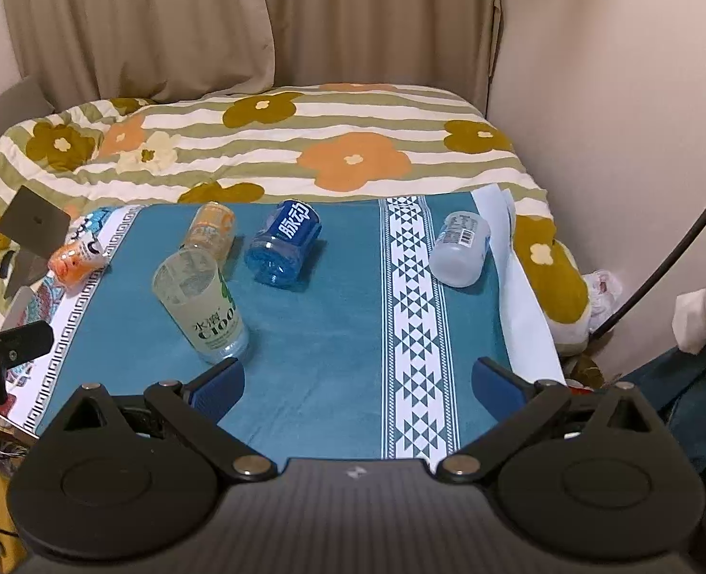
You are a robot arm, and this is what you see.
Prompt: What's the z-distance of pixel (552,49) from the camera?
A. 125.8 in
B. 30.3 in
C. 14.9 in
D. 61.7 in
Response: B

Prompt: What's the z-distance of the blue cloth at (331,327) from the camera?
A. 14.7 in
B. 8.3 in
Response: A

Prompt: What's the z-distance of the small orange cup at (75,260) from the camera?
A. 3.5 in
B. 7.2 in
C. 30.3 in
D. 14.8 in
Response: D

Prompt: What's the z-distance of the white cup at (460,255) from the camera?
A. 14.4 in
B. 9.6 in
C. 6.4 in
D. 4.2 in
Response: A

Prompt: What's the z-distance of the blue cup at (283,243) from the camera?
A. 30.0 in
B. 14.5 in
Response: B

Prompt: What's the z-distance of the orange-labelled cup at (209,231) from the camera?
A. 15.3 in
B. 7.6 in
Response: A

